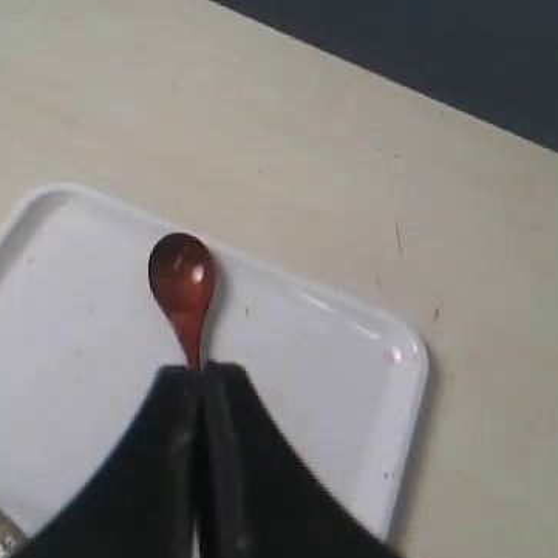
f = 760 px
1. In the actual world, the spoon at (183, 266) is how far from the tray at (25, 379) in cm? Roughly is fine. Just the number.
11
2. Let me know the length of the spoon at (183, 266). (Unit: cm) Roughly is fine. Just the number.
7
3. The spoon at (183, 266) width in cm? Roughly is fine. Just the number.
3
